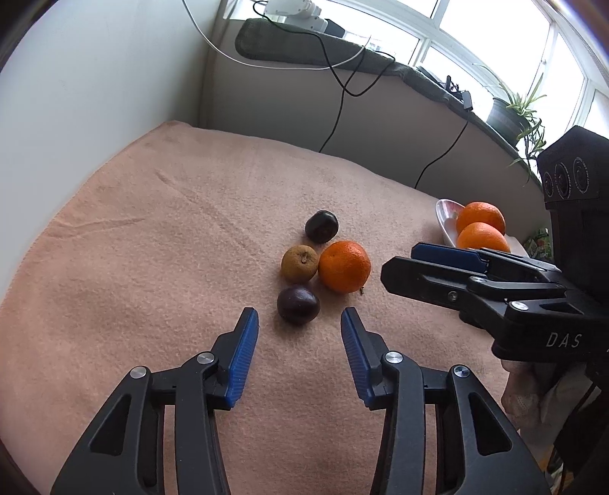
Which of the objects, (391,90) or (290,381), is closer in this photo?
(290,381)

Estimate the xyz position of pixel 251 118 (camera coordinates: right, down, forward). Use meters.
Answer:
(-0.096, -0.266, 0.401)

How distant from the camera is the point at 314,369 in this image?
12.2 cm

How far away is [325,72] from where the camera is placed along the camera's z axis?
0.33 meters

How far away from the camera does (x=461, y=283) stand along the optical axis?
85 mm

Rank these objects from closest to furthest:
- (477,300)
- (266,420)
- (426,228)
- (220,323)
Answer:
1. (477,300)
2. (266,420)
3. (220,323)
4. (426,228)

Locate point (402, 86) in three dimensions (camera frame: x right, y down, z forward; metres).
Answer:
(0.197, -0.320, 0.334)

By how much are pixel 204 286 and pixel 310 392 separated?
9.0cm

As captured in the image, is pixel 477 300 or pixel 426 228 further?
pixel 426 228

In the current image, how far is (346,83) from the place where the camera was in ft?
1.12

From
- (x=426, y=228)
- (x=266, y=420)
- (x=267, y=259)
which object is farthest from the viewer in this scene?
(x=426, y=228)

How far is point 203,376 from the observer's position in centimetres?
6.7

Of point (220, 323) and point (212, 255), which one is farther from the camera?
point (212, 255)

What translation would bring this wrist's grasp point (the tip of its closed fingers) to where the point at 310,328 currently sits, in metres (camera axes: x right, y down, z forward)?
(0.007, 0.012, 0.010)

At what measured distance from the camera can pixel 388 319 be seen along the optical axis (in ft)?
0.53

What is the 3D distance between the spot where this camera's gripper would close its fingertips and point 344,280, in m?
0.04

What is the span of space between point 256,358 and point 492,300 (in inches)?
4.63

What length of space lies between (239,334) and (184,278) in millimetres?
69

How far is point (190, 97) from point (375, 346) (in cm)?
46.0

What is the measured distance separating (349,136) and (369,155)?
0.06 meters

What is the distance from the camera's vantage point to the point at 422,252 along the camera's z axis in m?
0.15

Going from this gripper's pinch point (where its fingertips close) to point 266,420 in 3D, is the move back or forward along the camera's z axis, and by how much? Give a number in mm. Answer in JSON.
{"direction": "back", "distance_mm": 35}

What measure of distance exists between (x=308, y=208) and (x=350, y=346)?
15.2 cm

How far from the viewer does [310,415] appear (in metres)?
0.10

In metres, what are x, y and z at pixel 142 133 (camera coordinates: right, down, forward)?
(-0.206, -0.157, 0.225)

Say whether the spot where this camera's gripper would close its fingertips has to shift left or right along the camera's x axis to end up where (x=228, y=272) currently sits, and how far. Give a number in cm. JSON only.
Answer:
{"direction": "left", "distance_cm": 4.7}

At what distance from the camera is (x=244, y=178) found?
0.23 m
